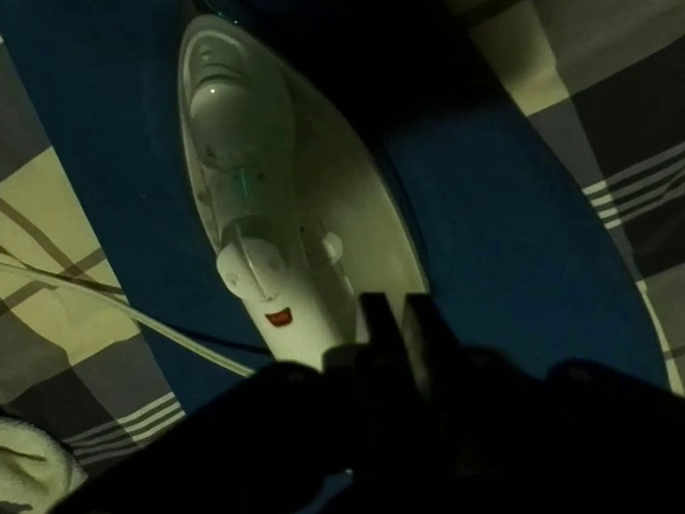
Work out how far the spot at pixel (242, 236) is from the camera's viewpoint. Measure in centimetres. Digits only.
24.4
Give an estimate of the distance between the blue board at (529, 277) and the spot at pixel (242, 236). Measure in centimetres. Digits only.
23.4
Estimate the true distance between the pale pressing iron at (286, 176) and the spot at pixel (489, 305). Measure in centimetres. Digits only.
20.6
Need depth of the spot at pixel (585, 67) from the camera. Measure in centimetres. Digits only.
35.4
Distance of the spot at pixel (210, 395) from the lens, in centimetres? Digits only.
47.0
